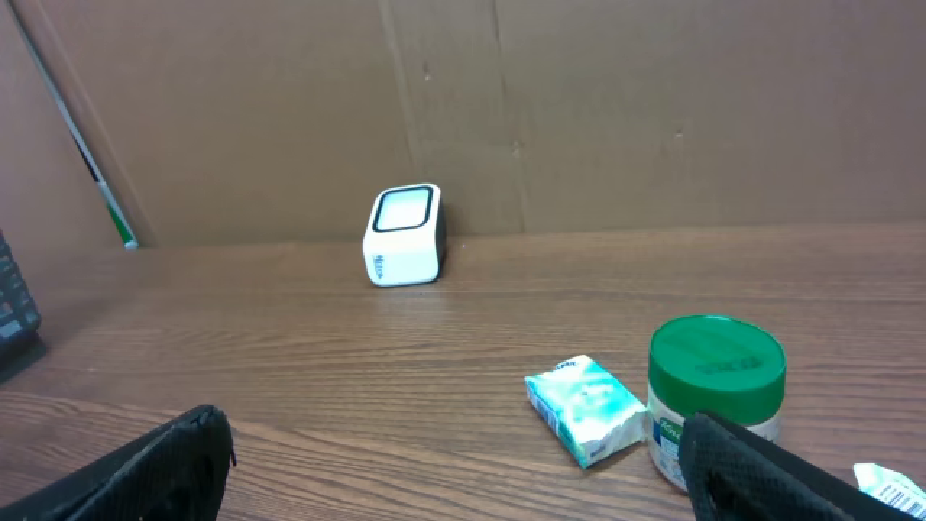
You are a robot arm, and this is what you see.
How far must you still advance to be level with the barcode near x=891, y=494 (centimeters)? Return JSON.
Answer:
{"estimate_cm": 7.8}
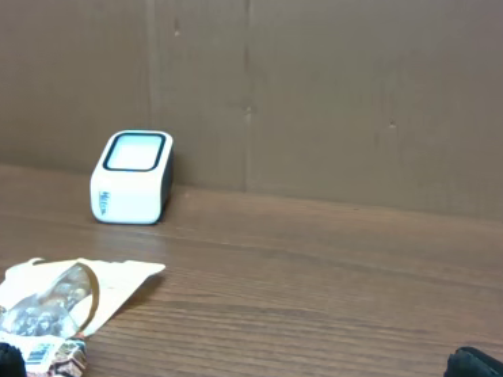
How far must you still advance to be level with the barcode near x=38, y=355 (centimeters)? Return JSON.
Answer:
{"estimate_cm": 15.9}
